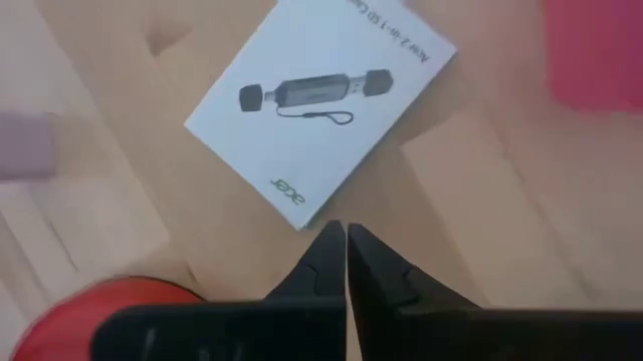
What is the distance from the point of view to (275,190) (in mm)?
174

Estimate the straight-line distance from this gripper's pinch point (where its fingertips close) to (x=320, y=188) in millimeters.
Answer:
64

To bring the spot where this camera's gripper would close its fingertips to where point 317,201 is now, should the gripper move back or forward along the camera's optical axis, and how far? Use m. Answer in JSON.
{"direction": "forward", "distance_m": 0.062}

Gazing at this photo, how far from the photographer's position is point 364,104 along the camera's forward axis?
16.4 centimetres

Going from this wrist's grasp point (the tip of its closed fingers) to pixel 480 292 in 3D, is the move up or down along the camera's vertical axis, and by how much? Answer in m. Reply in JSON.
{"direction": "down", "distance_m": 0.042}

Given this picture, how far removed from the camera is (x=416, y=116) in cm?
17.5

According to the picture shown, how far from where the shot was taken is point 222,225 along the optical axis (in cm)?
19.2

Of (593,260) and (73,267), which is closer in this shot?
(593,260)

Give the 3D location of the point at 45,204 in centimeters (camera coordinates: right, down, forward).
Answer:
(-17.6, 1.5, 20.8)

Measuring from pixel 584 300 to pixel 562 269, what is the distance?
0.02 meters

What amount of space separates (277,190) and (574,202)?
15.4 cm

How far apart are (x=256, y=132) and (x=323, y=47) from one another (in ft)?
0.18

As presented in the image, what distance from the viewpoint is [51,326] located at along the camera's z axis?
183 millimetres

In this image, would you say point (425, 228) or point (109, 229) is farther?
point (109, 229)

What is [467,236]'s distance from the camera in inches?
6.89

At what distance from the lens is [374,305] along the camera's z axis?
0.08 m

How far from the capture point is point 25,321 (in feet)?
0.71

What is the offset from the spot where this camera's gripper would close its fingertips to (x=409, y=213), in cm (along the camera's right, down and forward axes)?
(3.8, -0.1, 6.9)

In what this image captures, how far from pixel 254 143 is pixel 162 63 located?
7.8cm

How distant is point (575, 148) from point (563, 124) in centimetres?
1.4

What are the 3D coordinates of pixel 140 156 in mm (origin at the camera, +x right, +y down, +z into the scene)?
(-109, -14, 197)

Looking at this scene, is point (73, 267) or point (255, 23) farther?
point (73, 267)

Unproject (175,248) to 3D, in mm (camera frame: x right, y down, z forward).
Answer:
(-88, 41, 198)

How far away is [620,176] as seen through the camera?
0.537 feet

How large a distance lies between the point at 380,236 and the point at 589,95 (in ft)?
0.41
